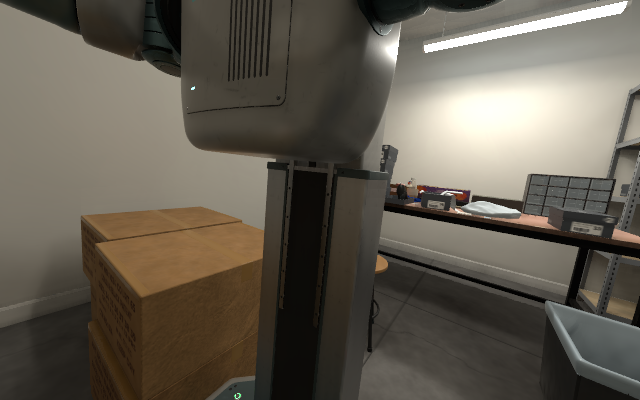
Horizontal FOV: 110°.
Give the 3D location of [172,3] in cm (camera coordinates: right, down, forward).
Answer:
(-22.0, -29.3, 33.8)

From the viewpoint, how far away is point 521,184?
2.230m

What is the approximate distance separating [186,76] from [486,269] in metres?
3.018

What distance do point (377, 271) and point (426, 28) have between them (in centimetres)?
280.8

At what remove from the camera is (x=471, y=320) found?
1567 millimetres

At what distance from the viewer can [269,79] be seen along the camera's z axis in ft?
0.748

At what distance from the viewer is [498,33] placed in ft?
5.748

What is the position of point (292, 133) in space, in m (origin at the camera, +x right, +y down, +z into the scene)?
(-0.028, -0.067, 0.227)

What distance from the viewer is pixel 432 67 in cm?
263.0

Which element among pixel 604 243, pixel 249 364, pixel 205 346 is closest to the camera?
pixel 205 346

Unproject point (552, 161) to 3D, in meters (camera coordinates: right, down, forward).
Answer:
(2.152, -0.356, 2.096)

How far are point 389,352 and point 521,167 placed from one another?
221.2 cm

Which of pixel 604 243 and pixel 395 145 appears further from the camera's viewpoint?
pixel 395 145

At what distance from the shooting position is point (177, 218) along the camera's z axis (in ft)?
4.073

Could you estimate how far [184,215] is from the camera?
1.319 metres

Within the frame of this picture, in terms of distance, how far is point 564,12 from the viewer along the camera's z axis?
60.68 inches

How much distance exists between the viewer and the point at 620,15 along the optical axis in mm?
1828

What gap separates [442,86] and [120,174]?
3103mm

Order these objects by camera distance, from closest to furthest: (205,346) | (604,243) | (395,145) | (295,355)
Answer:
(295,355)
(205,346)
(604,243)
(395,145)

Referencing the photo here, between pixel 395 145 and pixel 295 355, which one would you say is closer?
pixel 295 355

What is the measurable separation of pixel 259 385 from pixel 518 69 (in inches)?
124.41

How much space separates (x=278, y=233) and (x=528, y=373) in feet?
5.142

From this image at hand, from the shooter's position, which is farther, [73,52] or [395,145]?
[395,145]
